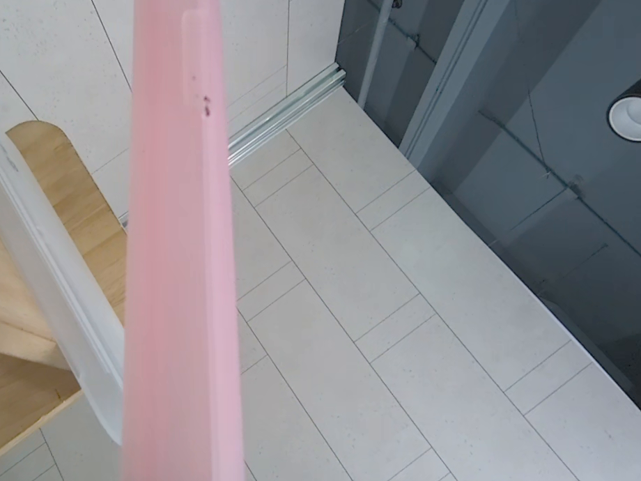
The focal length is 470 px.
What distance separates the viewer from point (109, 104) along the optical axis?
22.04 inches

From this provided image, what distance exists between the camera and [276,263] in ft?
2.643

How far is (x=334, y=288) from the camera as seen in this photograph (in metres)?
0.806

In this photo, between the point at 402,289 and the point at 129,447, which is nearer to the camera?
the point at 129,447

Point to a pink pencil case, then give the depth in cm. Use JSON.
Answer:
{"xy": [182, 251], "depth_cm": 8.4}

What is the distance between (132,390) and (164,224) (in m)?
0.029

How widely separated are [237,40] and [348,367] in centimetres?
48.9

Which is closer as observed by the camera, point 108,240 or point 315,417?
point 108,240

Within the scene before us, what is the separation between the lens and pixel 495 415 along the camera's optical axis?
0.781 m

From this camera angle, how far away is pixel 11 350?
177 mm

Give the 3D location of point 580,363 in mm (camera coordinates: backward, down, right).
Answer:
(-818, 172, 366)

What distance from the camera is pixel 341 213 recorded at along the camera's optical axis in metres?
0.846

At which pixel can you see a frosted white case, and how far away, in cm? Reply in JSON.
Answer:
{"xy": [43, 279], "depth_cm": 20.6}

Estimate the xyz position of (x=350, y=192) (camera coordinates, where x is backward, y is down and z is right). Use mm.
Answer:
(-859, -77, 41)

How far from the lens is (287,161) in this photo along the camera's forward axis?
860mm

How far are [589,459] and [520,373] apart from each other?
13.1 centimetres

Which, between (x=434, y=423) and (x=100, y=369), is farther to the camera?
(x=434, y=423)

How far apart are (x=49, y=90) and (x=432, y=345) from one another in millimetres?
651

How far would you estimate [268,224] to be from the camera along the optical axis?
82.3 centimetres
